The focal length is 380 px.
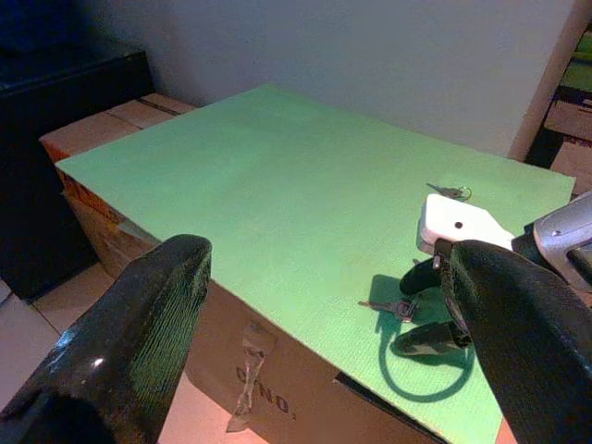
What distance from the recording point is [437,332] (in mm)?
286

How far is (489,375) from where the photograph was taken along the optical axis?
0.267 feet

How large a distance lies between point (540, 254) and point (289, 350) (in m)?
0.23

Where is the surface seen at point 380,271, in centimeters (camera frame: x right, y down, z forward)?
(8.4, 4.7, 39.6)

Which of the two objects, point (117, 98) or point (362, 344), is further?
point (117, 98)

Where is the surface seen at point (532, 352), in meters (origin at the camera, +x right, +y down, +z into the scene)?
(0.042, 0.023, 0.067)

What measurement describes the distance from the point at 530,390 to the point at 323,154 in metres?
0.52

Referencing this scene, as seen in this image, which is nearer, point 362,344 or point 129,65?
point 362,344

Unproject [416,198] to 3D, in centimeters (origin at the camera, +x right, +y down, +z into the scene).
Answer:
(15.5, -3.7, 49.9)

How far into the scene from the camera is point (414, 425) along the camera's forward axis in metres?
0.30

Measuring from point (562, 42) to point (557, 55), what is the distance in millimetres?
23

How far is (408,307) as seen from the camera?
14.08 inches

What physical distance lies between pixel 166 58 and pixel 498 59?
72.4 centimetres

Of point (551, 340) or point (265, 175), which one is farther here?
point (265, 175)

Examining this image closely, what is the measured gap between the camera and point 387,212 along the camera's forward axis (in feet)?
1.55

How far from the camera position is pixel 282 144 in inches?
23.19

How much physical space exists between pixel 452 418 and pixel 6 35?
1.12 meters

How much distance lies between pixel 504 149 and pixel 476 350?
595mm

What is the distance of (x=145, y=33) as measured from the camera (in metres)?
0.89

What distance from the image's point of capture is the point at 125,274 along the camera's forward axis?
0.237 feet

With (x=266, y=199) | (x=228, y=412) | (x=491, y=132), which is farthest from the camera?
(x=228, y=412)

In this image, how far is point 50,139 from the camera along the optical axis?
790 millimetres

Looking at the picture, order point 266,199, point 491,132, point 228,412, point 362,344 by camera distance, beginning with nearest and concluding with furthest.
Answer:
point 362,344 → point 266,199 → point 491,132 → point 228,412
